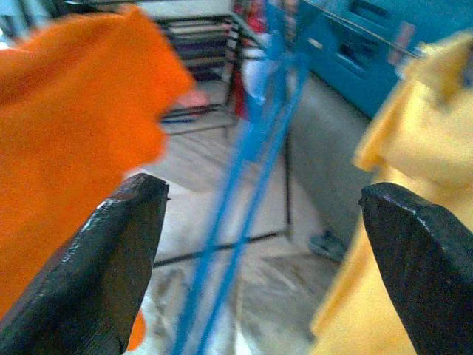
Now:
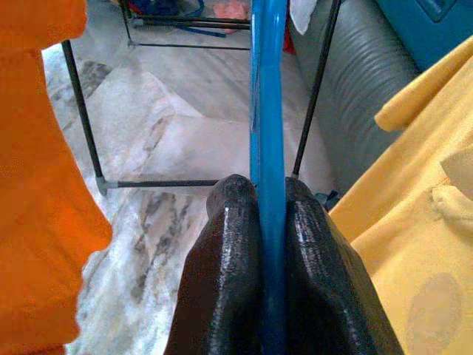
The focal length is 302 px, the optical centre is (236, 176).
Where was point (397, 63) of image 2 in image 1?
[347, 113]
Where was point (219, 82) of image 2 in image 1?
[199, 160]
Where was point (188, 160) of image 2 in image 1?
[188, 234]
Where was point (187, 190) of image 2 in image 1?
[193, 262]
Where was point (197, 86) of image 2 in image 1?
[181, 167]
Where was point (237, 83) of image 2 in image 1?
[216, 157]
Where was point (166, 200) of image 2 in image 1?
[176, 277]
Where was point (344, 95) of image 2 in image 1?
[313, 146]
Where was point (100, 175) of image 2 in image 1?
hidden
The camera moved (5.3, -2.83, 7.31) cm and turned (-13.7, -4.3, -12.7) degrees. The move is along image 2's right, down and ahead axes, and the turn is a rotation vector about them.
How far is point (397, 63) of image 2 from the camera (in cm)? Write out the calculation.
Same point in image 1: (347, 113)
Lens distortion: small
With the camera's turn undone = (347, 113) rotated by (13.7, 4.3, 12.7) degrees = (404, 62)
Shift in x = 404 - 397 = 7 px, too small to triangulate
Estimated depth: about 60.8 cm
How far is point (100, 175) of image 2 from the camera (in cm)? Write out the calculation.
Same point in image 1: hidden, so can't triangulate
Estimated depth: about 80.4 cm
